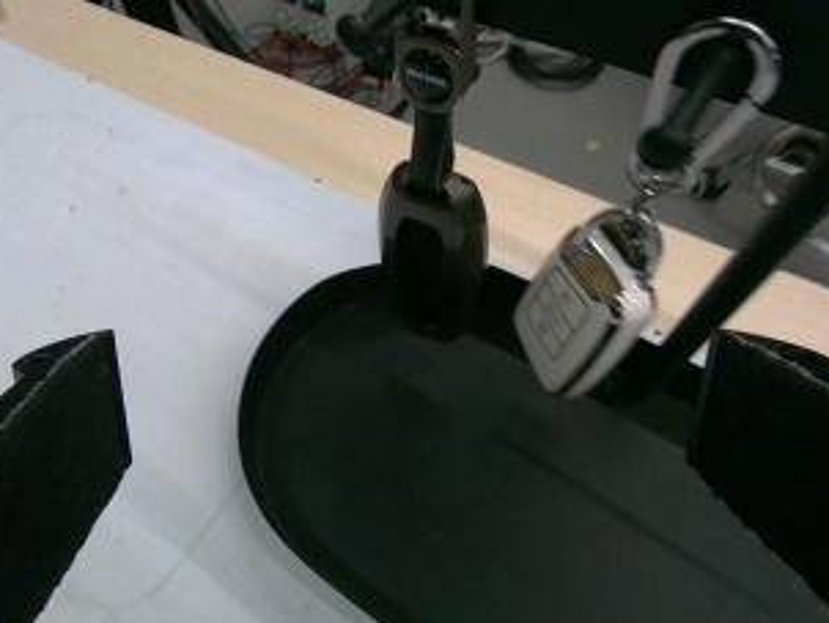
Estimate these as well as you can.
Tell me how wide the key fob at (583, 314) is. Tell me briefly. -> About 3.7 cm.
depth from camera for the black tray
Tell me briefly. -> Roughly 24.9 cm from the viewpoint.
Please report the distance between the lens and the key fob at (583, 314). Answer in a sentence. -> Its depth is about 18.0 cm.
